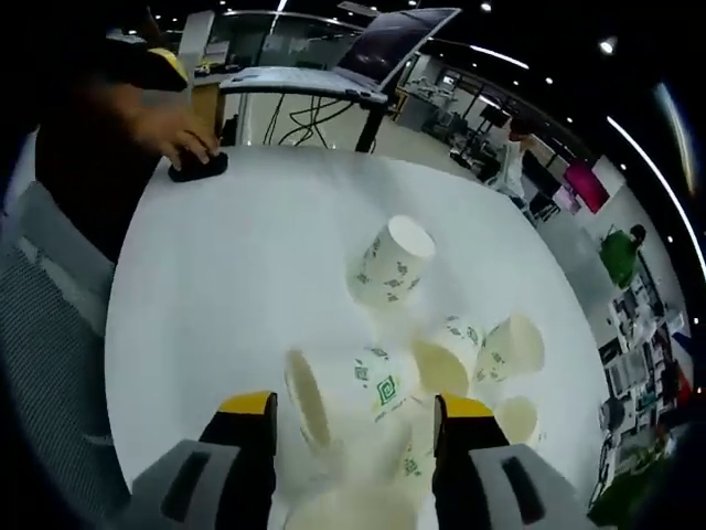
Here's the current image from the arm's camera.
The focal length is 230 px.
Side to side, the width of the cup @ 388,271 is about 5.6 cm.
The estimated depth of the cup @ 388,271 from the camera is 20.4 cm.
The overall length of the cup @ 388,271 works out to 9.5 cm.
